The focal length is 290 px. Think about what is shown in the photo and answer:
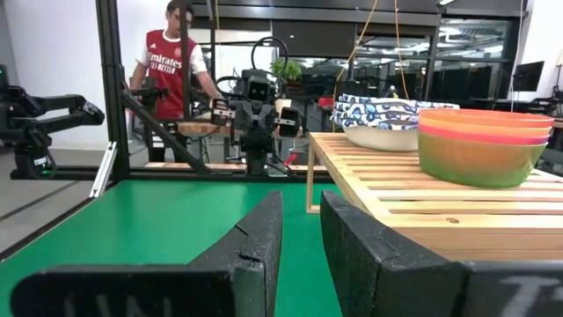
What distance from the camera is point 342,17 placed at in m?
3.02

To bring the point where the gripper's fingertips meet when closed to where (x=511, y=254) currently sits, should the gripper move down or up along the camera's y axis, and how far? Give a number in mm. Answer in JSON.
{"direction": "down", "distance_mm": 49}

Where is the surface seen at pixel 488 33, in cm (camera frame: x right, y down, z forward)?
(241.0, -143.8, 322.1)

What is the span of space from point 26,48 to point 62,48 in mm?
341

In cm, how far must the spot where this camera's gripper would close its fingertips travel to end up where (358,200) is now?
15.4

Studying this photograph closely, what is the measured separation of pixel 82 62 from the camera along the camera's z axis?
9.979 feet

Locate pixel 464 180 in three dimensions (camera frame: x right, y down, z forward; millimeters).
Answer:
(184, 20, 279)

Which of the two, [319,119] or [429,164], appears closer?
[429,164]

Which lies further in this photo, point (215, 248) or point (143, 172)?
point (143, 172)

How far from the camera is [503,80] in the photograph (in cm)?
329.3

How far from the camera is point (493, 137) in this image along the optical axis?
0.26m

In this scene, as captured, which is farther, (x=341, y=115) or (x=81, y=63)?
(x=81, y=63)

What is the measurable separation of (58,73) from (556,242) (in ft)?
12.92

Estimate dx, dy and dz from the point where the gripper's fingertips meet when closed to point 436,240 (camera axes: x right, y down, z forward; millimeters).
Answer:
(99, 38, 86)

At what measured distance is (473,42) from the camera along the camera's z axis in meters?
3.24

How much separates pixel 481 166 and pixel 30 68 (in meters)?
4.04

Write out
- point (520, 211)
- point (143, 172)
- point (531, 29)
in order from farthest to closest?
point (531, 29)
point (143, 172)
point (520, 211)

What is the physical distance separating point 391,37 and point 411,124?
3.21 m

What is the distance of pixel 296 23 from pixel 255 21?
433mm

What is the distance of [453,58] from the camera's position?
327.6 cm

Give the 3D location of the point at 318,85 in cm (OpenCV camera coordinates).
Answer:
(46.5, -82.1, 319.5)

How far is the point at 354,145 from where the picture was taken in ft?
1.52

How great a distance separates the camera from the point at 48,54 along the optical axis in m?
3.00

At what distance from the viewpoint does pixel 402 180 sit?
0.971 ft

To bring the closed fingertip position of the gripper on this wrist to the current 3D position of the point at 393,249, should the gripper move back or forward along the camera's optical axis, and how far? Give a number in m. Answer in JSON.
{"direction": "back", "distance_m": 0.045}

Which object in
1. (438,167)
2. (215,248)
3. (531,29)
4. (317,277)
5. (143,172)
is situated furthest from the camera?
(531,29)

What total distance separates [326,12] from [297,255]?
10.203 feet
